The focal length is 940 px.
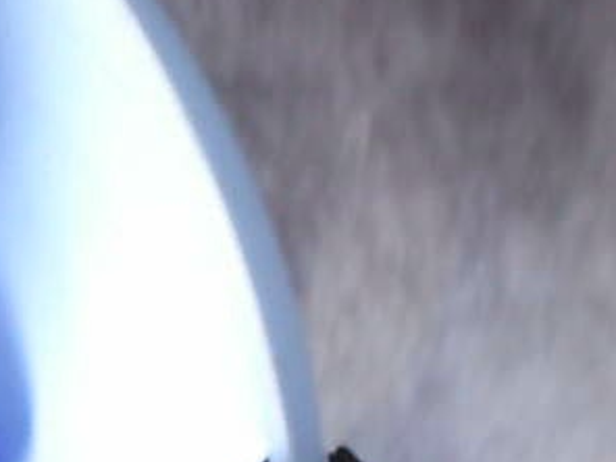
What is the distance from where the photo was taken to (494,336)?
0.592 feet

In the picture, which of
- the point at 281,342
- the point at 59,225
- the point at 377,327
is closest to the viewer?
the point at 281,342

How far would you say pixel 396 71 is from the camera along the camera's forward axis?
0.19 metres

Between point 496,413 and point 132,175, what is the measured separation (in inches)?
3.49

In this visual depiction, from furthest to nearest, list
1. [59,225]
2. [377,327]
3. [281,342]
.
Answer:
1. [377,327]
2. [59,225]
3. [281,342]

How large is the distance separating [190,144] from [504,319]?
0.10m

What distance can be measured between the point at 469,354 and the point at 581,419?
0.02 meters

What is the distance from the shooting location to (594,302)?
0.17 metres

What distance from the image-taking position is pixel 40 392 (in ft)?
0.53

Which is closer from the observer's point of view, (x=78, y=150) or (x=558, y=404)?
(x=78, y=150)

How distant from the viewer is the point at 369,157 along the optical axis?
0.19 metres

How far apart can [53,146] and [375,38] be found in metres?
0.07

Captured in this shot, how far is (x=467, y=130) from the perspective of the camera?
0.586ft

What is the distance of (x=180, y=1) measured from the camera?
22.0 cm

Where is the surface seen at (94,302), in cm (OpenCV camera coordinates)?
(-3.4, 1.1, 14.9)

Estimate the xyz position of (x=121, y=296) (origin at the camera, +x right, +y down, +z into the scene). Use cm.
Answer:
(-2.9, 1.0, 14.5)

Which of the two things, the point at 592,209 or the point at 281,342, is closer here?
the point at 281,342

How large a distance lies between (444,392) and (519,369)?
1.8 cm

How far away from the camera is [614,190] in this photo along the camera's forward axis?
6.40 inches

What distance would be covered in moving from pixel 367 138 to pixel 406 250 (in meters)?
0.02

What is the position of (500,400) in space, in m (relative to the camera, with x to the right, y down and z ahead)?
(0.037, 0.033, 0.181)

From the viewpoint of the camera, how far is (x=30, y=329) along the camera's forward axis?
0.528 ft

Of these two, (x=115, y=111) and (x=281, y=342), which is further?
(x=115, y=111)
